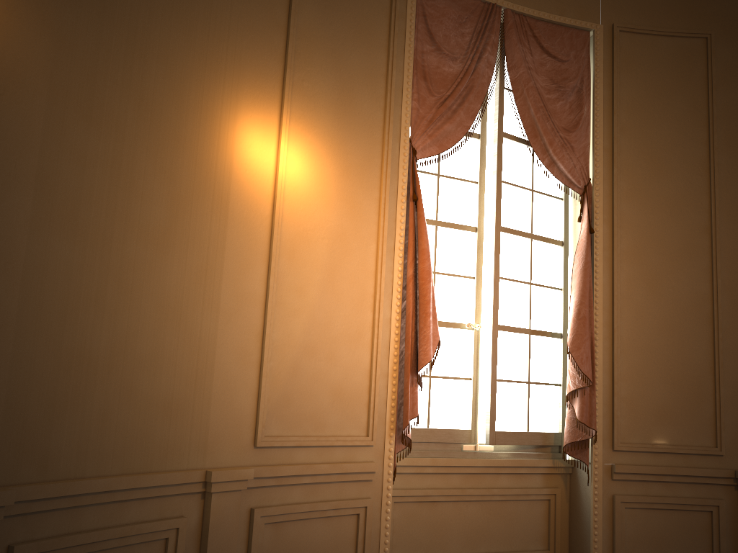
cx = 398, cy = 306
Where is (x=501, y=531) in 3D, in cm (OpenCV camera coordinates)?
(62, 136, 387)

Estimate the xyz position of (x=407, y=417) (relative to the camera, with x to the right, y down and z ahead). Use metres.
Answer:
(0.05, 0.58, 3.33)

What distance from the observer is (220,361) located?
2732 mm

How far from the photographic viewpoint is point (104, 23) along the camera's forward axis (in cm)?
233

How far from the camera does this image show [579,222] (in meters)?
4.10

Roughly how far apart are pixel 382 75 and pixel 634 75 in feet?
6.03

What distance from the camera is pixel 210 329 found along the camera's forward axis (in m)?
2.70

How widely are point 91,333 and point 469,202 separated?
248cm

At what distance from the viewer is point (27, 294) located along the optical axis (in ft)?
6.70

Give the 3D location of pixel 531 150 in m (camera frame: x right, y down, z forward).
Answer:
(0.88, -1.02, 4.22)

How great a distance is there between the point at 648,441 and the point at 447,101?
2.40m

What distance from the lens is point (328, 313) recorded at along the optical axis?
3.20m

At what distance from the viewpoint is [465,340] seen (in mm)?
3928

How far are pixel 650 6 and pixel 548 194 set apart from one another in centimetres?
149

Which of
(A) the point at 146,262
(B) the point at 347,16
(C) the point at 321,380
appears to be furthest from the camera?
(B) the point at 347,16

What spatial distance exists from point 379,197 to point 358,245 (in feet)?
1.03

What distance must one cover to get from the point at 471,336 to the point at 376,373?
2.79 ft

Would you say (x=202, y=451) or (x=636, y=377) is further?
(x=636, y=377)

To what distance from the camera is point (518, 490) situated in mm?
3915

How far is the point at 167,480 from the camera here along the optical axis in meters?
2.45

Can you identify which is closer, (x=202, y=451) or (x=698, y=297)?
(x=202, y=451)

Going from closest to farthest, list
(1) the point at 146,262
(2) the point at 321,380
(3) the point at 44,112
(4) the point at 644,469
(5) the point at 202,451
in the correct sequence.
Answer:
(3) the point at 44,112
(1) the point at 146,262
(5) the point at 202,451
(2) the point at 321,380
(4) the point at 644,469
